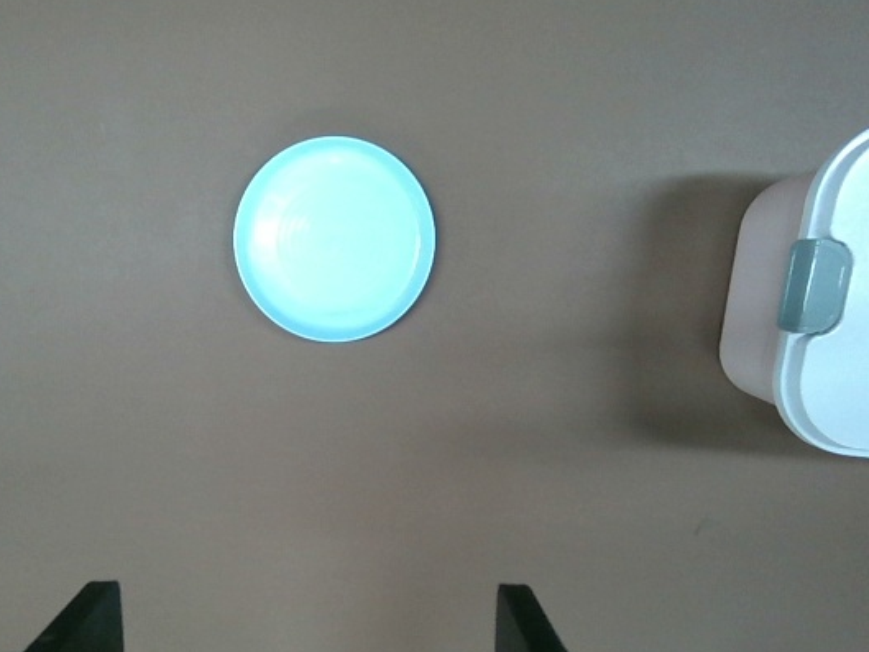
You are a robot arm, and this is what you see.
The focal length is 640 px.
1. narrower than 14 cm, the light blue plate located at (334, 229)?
No
